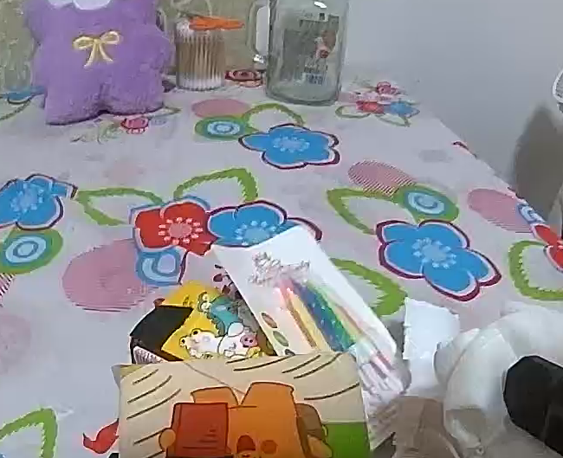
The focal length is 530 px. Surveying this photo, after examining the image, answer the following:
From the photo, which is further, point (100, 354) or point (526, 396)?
point (100, 354)

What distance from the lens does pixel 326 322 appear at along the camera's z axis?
0.230 metres

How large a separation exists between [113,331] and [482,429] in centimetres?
19.1

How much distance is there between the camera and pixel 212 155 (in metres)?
0.430

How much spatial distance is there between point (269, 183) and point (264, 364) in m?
0.292

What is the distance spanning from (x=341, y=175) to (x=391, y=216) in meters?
0.063

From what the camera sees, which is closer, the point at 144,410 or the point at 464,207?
the point at 144,410

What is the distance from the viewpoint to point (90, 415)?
213 mm

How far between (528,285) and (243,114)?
0.309m

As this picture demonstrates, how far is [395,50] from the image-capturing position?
0.685m

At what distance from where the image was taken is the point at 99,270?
0.976ft

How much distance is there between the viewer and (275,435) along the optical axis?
0.318 feet

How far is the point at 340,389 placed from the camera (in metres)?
0.106

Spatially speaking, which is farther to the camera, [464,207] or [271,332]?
[464,207]

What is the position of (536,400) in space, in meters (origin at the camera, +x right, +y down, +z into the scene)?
(0.063, 0.039, 0.115)

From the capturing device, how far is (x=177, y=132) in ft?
1.533

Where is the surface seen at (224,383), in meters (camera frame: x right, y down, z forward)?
(-0.012, 0.031, 0.105)

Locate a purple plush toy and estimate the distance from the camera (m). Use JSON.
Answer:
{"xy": [100, 29], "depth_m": 0.463}
